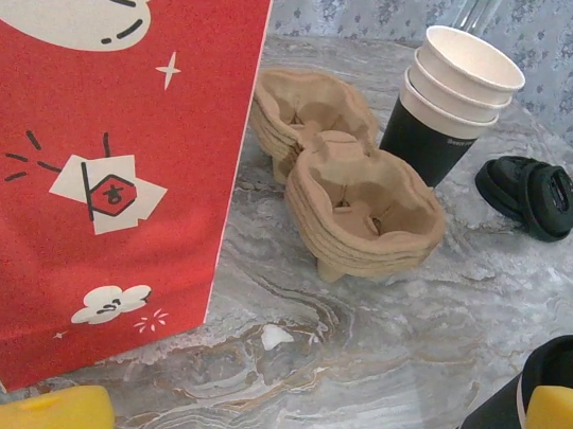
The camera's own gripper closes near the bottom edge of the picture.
| forward gripper travel left to the brown cup carrier at column 297, row 104 | 34.3 centimeters |
| gripper advance to level with the tall red paper bag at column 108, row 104 | 6.5 centimeters |
| the black paper cup at column 424, row 136 relative offset (hand frame) | 8.8 centimeters to the right; 1.1 centimeters up; 28.5 centimeters forward |
| the tall red paper bag sideways correction | 6.5 centimeters to the left |
| finger alignment to the brown cup carrier at column 297, row 104 | 2.0 centimeters to the left; 3.0 centimeters up |
